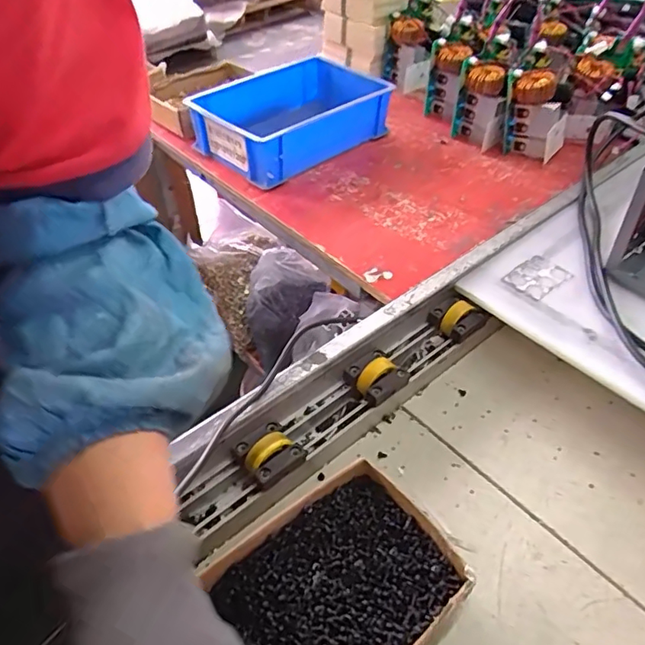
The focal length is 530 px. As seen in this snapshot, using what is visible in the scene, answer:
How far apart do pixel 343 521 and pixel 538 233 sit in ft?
1.540

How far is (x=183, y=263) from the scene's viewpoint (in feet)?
0.985

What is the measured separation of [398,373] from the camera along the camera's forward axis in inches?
22.53

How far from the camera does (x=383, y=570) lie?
45.1cm

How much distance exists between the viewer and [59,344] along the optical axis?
0.244 metres

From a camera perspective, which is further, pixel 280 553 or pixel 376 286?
pixel 376 286

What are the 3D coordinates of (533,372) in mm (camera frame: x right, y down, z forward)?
(253, 60, 637)

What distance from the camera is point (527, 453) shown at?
1.838 ft

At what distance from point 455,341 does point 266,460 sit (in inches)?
10.36

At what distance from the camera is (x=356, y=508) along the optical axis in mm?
484

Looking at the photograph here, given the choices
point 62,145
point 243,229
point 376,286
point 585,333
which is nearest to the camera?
point 62,145

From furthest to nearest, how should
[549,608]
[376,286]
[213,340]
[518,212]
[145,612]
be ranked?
[518,212] > [376,286] > [549,608] > [213,340] > [145,612]

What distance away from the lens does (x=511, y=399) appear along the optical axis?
1.985 ft

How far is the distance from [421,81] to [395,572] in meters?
0.987

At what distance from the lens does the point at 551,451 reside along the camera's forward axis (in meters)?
0.559

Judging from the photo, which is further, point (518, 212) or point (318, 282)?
point (318, 282)

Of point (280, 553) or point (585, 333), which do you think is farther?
point (585, 333)

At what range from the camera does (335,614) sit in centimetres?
42.8

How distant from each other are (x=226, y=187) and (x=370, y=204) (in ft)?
0.751

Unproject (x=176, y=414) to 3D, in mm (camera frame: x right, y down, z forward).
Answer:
(-68, 43, 248)

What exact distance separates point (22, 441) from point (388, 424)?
41.2 cm

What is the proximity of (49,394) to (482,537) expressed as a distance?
1.375 ft

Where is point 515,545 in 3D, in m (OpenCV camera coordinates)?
(0.178, 0.205, 0.489)
